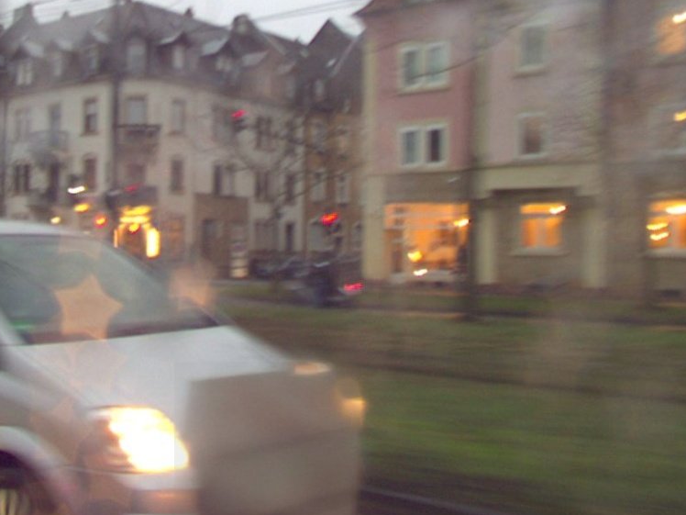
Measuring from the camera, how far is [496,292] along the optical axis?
39.8m

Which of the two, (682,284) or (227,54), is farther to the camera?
(227,54)

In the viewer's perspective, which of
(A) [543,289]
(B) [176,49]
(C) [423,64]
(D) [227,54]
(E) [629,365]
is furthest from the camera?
(D) [227,54]

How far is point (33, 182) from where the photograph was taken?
184ft

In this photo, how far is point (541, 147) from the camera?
3801 centimetres

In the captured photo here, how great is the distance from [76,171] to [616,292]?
31.4 metres

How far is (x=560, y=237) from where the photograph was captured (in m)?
38.5

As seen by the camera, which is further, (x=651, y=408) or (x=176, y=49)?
(x=176, y=49)

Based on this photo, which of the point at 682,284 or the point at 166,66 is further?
the point at 166,66

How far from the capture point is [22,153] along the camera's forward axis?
2231 inches

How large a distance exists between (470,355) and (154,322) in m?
8.91

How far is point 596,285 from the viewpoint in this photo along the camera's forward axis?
37.8 meters

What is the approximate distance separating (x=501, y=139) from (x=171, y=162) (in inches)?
873

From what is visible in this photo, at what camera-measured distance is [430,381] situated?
10.2 m

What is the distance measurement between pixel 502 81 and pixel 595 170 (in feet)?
16.8

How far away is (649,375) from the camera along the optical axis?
1161 cm

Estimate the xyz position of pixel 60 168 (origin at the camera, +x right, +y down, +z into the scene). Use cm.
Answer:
(-1723, -532, 5401)

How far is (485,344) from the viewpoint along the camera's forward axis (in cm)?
1544

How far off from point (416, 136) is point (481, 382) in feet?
107

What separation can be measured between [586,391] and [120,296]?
6077 mm

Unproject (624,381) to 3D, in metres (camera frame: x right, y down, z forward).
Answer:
(2.94, 1.29, 10.85)

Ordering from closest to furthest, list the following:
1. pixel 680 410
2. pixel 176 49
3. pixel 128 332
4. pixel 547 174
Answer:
pixel 128 332
pixel 680 410
pixel 547 174
pixel 176 49

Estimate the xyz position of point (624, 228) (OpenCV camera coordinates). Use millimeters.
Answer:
(10265, -1140, 37660)
